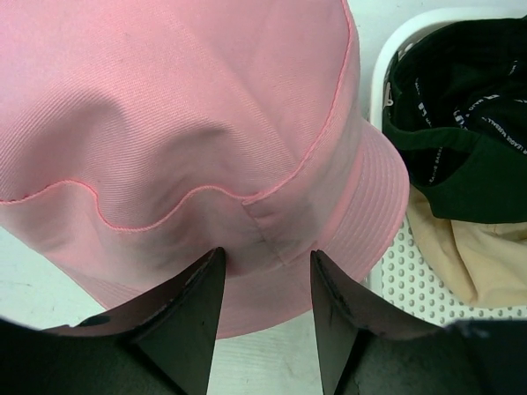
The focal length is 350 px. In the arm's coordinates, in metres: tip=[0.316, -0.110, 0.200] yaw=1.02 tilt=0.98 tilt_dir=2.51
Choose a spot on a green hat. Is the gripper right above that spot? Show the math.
Green hat: pixel (474, 118)
Where the gripper would land: (268, 255)
Error right in the image ≈ 0.177 m
Error up in the image ≈ 0.111 m
Image right, in the arm's axes = (cos(yaw), sin(yaw)) = (cos(1.02), sin(1.02)) = (0.523, 0.852)
Image up, in the arm's axes = (-sin(yaw), cos(yaw)) = (-0.852, 0.523)
Move = error right × image right + error up × image up = 0.177 × (0.523, 0.852) + 0.111 × (-0.852, 0.523) = (-0.002, 0.209) m
New position = tip + move = (0.316, -0.110) + (-0.002, 0.209) = (0.314, 0.099) m
Distance to move = √((-0.002)² + 0.209²) = 0.209 m
Lined up (within 0.02 m)? 0.209 ≥ 0.02, so no
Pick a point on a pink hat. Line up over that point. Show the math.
Pink hat: pixel (173, 130)
Where the gripper would land: (268, 255)
Error right in the image ≈ -0.030 m
Error up in the image ≈ 0.033 m
Image right, in the arm's axes = (cos(yaw), sin(yaw)) = (cos(1.02), sin(1.02)) = (0.523, 0.852)
Image up, in the arm's axes = (-sin(yaw), cos(yaw)) = (-0.852, 0.523)
Move = error right × image right + error up × image up = -0.030 × (0.523, 0.852) + 0.033 × (-0.852, 0.523) = (-0.044, -0.008) m
New position = tip + move = (0.316, -0.110) + (-0.044, -0.008) = (0.272, -0.118) m
Distance to move = √((-0.044)² + (-0.008)²) = 0.045 m
Lined up before the move (within 0.02 m)? 0.045 ≥ 0.02, so no
